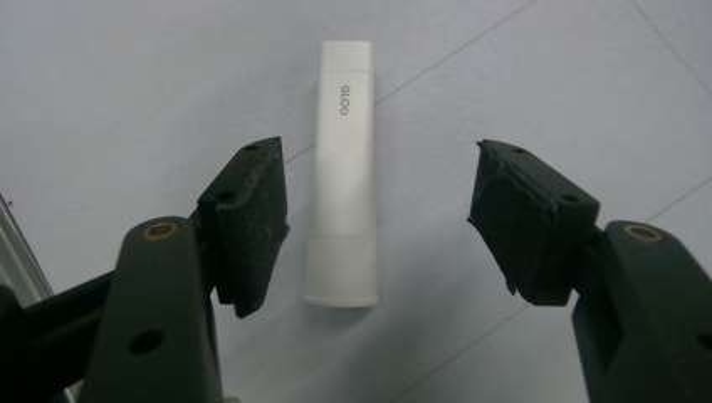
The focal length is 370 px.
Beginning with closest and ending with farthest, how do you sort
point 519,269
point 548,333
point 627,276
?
point 627,276, point 519,269, point 548,333

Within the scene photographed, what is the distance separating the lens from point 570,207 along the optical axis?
0.248 feet

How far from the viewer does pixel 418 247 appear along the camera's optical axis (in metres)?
0.136

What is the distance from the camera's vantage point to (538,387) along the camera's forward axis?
129 millimetres

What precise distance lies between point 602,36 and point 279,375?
0.178 m

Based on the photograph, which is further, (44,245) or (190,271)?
(44,245)

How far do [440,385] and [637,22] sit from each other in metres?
0.157

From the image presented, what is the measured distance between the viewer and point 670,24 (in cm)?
14.0

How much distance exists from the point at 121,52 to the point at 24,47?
42mm

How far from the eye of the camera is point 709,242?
0.431ft

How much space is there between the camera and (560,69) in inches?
5.51

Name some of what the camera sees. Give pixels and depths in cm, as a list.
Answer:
- white glue stick (341, 173): 12.1 cm
- desk (126, 86): 14.7 cm

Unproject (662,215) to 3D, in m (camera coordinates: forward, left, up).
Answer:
(0.133, -0.113, -0.005)

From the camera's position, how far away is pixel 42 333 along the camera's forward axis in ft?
0.217

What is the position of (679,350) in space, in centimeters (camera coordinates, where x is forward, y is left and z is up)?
(5.1, -4.5, -2.1)

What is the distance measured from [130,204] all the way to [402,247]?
0.352ft

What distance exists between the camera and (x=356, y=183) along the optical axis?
0.121 metres

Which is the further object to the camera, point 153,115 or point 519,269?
point 153,115
